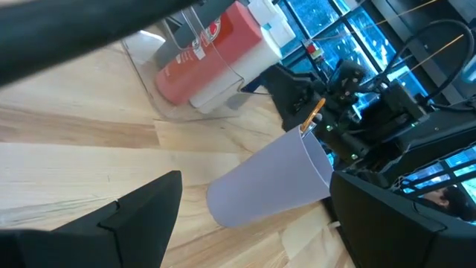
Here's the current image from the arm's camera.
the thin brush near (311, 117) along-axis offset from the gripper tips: 13.9 cm
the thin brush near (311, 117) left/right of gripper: right
